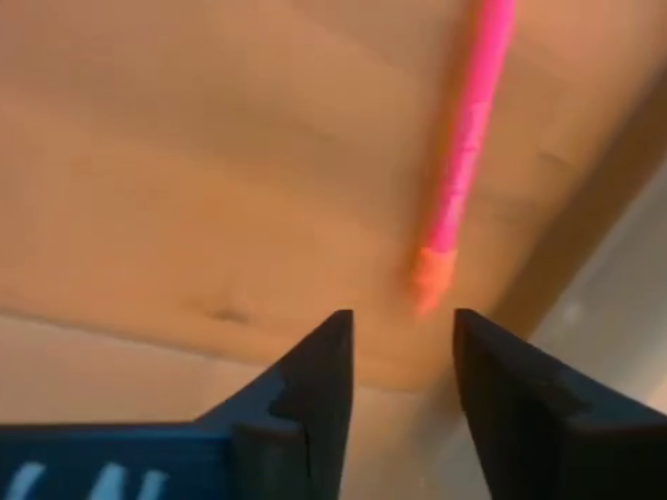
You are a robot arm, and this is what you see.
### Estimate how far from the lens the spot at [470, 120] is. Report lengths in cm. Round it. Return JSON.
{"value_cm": 12}

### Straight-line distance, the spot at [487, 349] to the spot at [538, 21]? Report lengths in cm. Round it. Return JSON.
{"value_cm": 8}

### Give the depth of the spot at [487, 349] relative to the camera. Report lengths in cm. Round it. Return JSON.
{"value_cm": 8}

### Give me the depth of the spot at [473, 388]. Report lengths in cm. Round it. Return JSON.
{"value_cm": 9}

